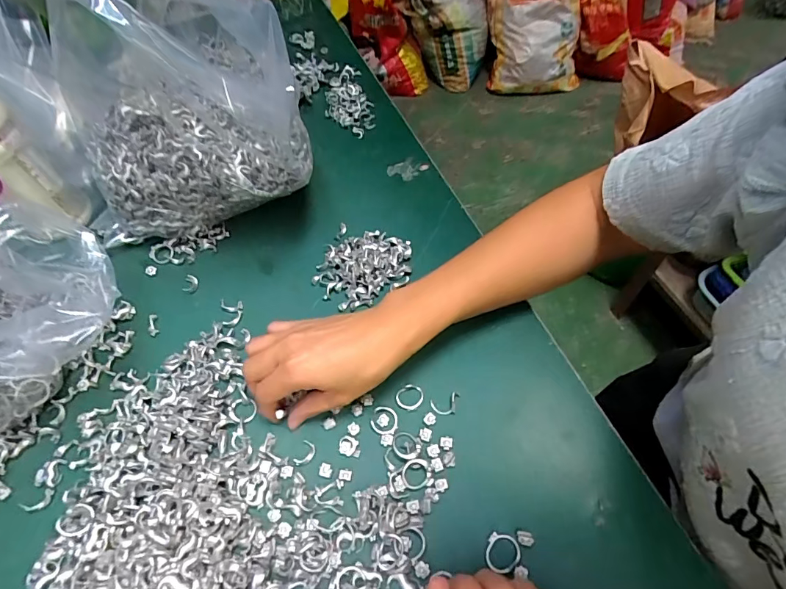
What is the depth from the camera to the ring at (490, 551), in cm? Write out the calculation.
Edge pixels: (502, 533), (502, 574)
True size parallel to the image plane ≈ 2.7 cm
Apparent size = 574 - 533 = 41 px
Focal length ≈ 440 px
Depth = focal length * true size / apparent size = 440 * 2.7 / 41 = 29.0 cm
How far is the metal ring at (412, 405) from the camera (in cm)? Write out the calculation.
Edge pixels: (395, 397), (423, 397)
True size parallel to the image plane ≈ 2.3 cm
Apparent size = 423 - 395 = 28 px
Depth = focal length * true size / apparent size = 440 * 2.3 / 28 = 36.1 cm
